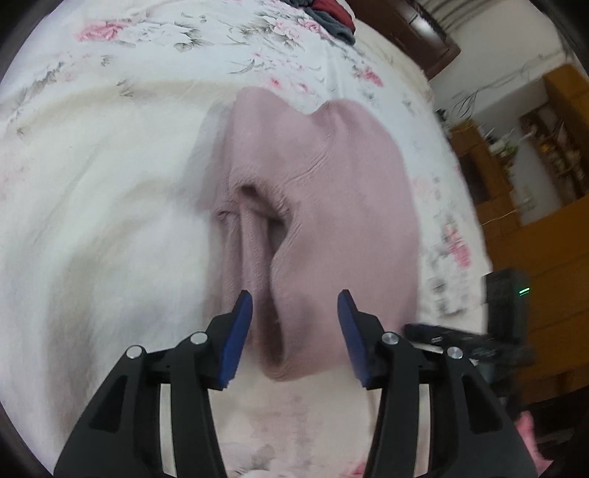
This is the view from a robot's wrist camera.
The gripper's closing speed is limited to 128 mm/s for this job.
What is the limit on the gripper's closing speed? 128 mm/s
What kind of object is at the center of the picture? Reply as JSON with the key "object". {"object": "pink garment"}
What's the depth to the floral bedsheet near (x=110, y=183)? 0.117 m
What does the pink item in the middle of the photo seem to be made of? It seems to be made of soft fabric.
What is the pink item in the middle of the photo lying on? A white floral bed cover
